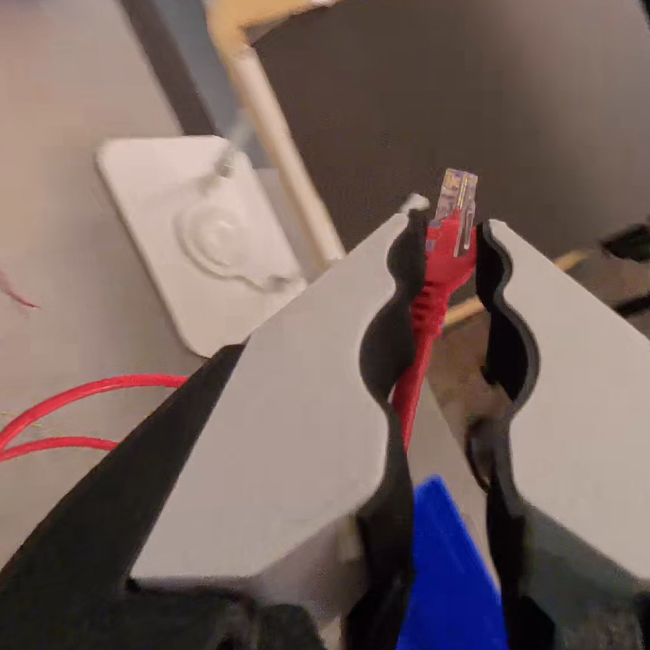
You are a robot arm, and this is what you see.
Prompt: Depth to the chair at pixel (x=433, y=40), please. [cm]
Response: About 52.6 cm

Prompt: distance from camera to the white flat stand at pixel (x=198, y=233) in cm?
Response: About 64.2 cm

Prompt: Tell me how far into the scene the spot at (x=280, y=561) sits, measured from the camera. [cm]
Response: About 6.8 cm

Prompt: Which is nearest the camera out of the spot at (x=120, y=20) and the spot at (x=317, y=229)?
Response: The spot at (x=317, y=229)

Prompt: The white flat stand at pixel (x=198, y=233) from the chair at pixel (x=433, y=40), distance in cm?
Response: About 28.9 cm

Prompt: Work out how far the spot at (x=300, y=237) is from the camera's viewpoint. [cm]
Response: About 74.7 cm

